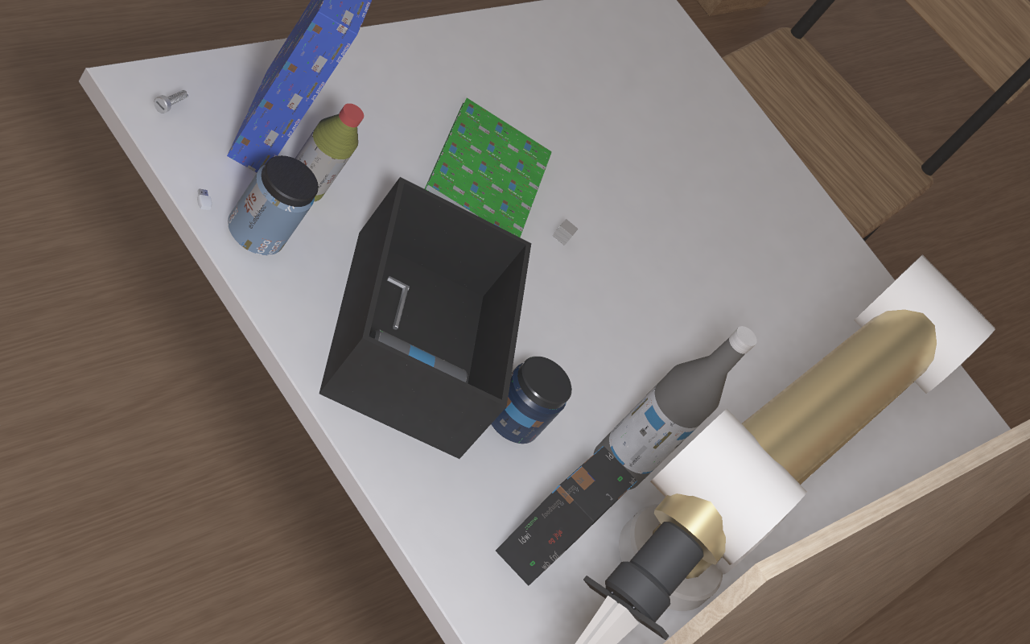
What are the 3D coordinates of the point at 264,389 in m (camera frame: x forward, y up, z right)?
(3.230, -0.112, -0.418)

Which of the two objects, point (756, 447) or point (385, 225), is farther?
point (385, 225)

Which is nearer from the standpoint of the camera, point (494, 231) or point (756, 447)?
point (756, 447)

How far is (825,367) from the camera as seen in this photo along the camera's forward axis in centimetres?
210.6

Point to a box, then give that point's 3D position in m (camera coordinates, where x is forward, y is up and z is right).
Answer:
[297,78], at (2.452, 0.309, -0.276)

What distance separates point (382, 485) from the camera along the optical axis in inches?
92.66

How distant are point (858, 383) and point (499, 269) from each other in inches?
26.16

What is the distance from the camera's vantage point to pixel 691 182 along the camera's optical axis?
121.01 inches

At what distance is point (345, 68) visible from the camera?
279.7 cm

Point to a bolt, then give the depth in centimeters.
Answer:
[168, 101], 253.2 centimeters

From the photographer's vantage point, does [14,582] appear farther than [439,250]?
Yes

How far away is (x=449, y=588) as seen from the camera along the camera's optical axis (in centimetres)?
231.0

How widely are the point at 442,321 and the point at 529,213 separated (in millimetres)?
292

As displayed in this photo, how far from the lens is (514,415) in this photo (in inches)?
97.44

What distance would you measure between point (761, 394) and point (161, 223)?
3.692ft

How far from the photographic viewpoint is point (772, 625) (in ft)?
7.86

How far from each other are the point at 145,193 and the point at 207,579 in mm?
762

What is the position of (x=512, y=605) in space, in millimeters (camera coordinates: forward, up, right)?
(2345, -344, -2)

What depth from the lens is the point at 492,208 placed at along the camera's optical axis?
9.049 ft
